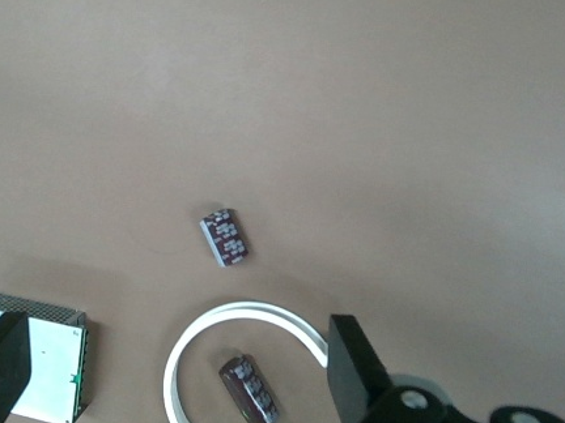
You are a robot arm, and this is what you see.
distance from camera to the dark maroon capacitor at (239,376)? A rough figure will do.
Approximately 0.45 m

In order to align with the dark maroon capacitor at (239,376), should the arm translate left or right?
Right

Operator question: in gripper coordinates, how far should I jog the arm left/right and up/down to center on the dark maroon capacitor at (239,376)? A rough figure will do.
Right 0.04 m; down 0.17 m

